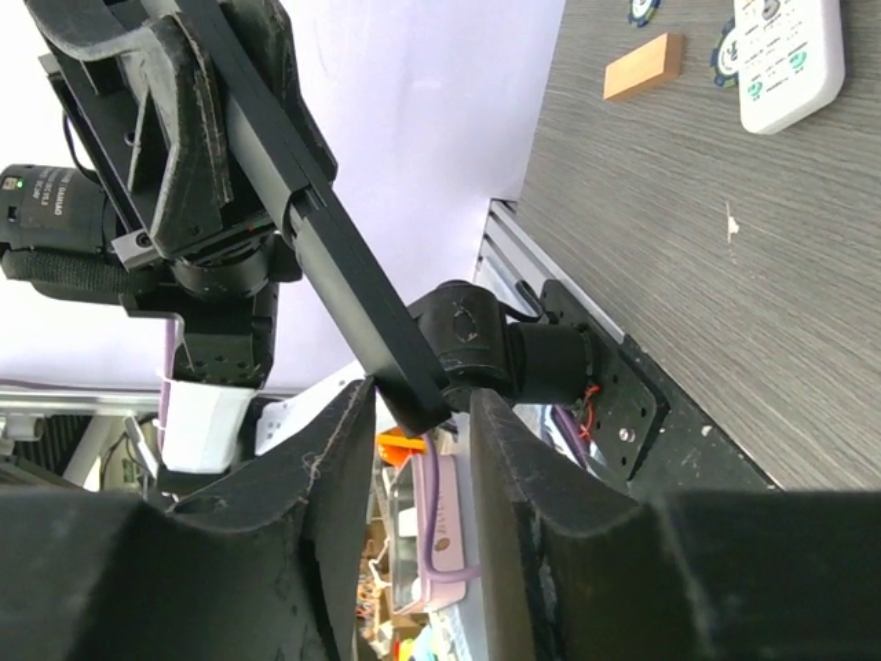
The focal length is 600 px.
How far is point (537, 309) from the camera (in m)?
0.528
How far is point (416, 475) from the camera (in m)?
0.760
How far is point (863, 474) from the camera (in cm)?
24.7
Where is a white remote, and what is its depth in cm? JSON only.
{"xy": [792, 72], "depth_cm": 26.9}
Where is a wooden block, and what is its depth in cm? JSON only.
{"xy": [646, 68], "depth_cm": 39.6}
